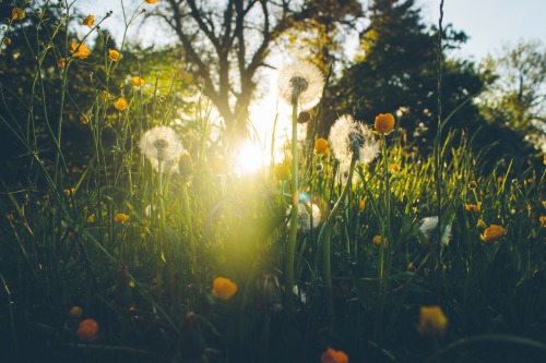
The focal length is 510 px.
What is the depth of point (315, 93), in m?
0.513
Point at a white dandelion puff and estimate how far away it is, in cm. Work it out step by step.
Pixel: (352, 142)
Edges: (333, 124), (371, 160)
Size in the image = √((371 - 333)² + (160 - 124)²) = 52 px
Real size ≈ 5.2 cm
Depth = focal length × real size / size in the image = 510 × 5.2 / 52 = 51.0 cm
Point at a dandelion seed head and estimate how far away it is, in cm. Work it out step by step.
Pixel: (300, 84)
Edges: (283, 69), (319, 99)
Size in the image = √((319 - 283)² + (99 - 69)²) = 47 px
Real size ≈ 4.7 cm
Depth = focal length × real size / size in the image = 510 × 4.7 / 47 = 51.0 cm
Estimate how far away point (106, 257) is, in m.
0.560
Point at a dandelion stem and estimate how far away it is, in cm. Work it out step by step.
Pixel: (293, 216)
Edges: (288, 314), (295, 103)
Size in the image = √((295 - 288)² + (314 - 103)²) = 211 px
Real size ≈ 18.0 cm
Depth = focal length × real size / size in the image = 510 × 18.0 / 211 = 43.5 cm
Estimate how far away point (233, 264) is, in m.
0.466
